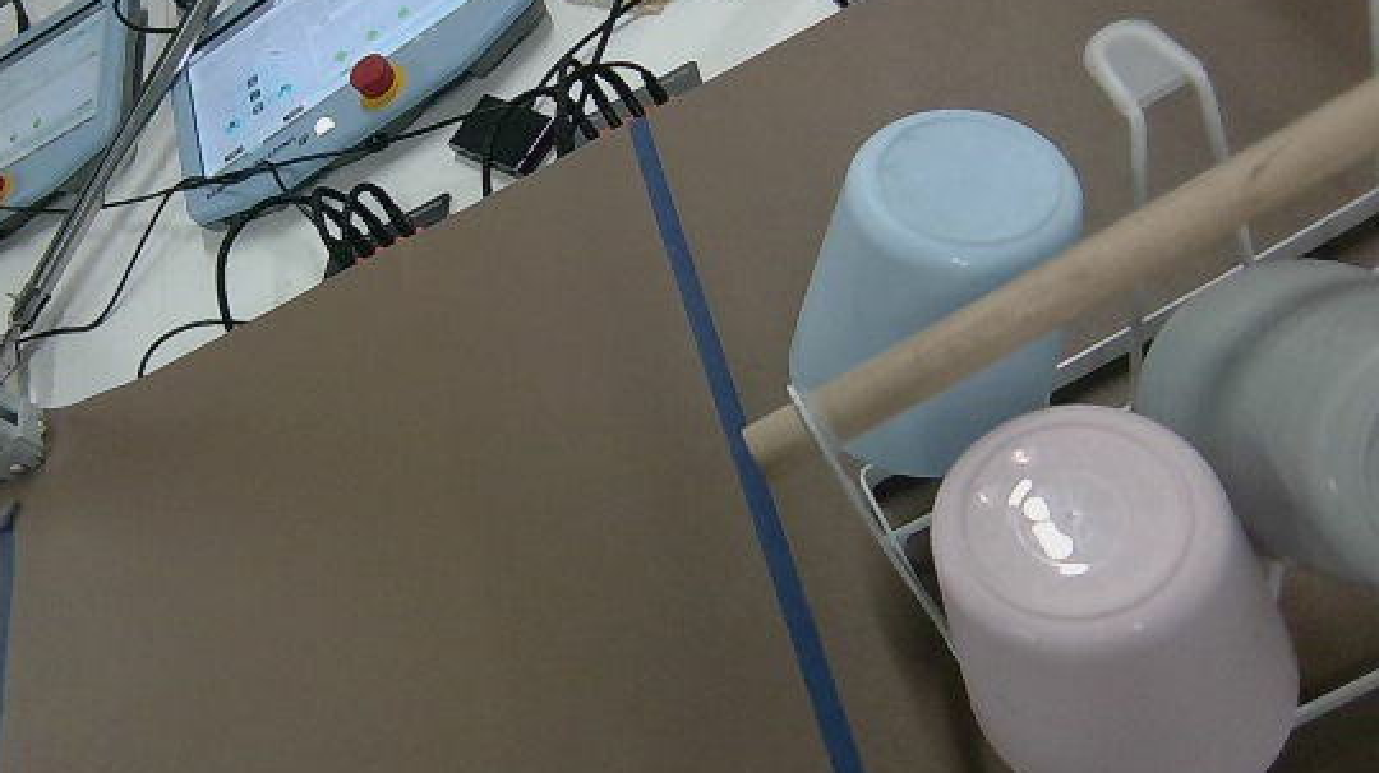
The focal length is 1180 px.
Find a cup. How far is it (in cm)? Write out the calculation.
Position in the image: (1114, 623)
Edges: (964, 673), (1256, 557)
Size in the image = sqrt((1256 - 964)**2 + (673 - 557)**2) = 314 px
Actual size ~ 6.3 cm
Distance from the camera = focal length * actual size / size in the image = 1180 * 6.3 / 314 = 23.7 cm
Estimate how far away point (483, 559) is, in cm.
49.4
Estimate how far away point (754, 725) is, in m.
0.410
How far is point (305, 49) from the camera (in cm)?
87.3
